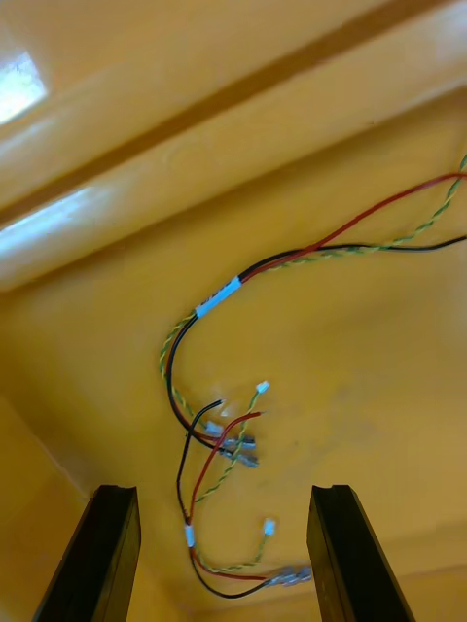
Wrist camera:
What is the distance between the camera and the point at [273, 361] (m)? 0.18
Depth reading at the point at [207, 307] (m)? 0.17
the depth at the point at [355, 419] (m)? 0.19
